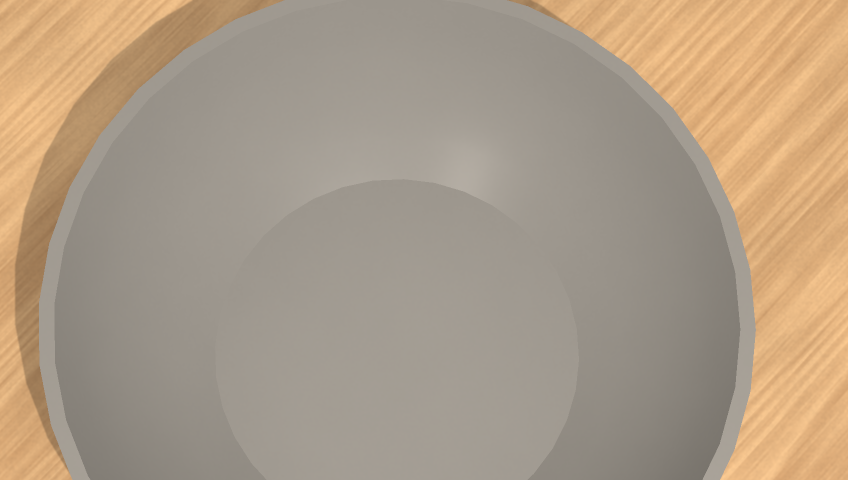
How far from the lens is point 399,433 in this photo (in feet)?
1.59

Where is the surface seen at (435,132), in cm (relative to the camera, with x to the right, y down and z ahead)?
(0.2, -2.2, 49.8)

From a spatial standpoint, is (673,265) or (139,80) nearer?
(673,265)

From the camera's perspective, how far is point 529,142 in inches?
19.44

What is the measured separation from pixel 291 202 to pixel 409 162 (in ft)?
0.09

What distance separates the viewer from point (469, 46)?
486 mm

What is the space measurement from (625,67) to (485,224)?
47 mm

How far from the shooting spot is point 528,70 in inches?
19.13

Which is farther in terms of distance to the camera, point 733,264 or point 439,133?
point 439,133

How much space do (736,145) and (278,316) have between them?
0.10 meters

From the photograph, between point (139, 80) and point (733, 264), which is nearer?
point (733, 264)

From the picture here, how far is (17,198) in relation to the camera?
50.3 cm

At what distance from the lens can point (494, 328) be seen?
0.49 metres

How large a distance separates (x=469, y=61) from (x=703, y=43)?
0.188ft

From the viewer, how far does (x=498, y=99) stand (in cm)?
49.2

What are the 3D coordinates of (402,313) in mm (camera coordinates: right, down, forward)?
(-4, 15, 493)

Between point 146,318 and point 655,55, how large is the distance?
0.12m

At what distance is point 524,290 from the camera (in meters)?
0.49

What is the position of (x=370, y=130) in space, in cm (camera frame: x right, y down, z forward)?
(-1.1, -2.3, 49.7)

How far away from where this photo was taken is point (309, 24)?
1.579 ft

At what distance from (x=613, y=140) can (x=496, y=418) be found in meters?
0.06
